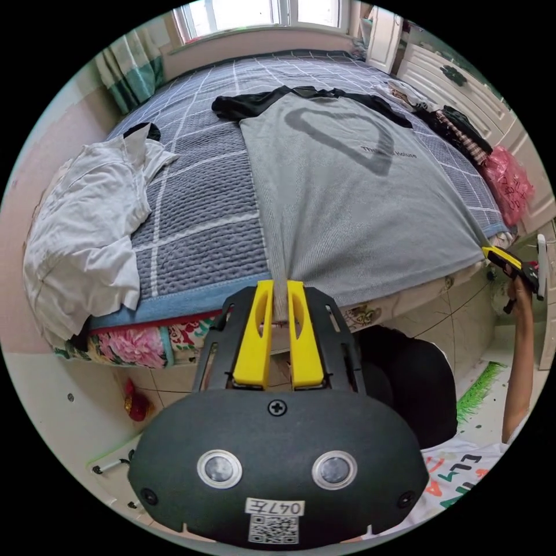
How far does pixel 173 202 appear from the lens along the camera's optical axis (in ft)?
0.903

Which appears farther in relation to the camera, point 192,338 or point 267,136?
point 267,136

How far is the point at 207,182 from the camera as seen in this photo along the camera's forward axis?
28.1 cm

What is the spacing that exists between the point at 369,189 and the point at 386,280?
192mm

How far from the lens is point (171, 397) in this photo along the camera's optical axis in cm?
77.8

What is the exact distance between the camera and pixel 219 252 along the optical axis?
0.835 ft

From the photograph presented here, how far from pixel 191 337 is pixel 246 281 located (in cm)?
13.8

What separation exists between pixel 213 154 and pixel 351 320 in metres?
0.470

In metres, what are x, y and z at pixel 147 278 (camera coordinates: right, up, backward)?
(-0.246, 0.008, -0.244)

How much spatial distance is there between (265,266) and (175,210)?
0.752 feet

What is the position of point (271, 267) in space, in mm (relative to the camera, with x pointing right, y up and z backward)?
(-11, 22, -239)

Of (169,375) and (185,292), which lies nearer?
(185,292)

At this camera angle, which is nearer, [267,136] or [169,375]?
[267,136]

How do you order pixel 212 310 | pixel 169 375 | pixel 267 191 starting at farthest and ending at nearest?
pixel 169 375
pixel 267 191
pixel 212 310

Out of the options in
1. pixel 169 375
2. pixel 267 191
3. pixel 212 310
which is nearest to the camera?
pixel 212 310

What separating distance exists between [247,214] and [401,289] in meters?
0.307

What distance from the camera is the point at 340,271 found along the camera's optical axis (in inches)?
9.54

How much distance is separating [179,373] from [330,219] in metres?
1.125

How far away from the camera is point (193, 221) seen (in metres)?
0.268

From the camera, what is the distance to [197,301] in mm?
237

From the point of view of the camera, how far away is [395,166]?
29.4cm

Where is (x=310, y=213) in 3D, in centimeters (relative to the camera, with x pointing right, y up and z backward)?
(5.2, 11.8, -26.1)

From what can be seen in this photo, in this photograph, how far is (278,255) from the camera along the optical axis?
0.240 meters
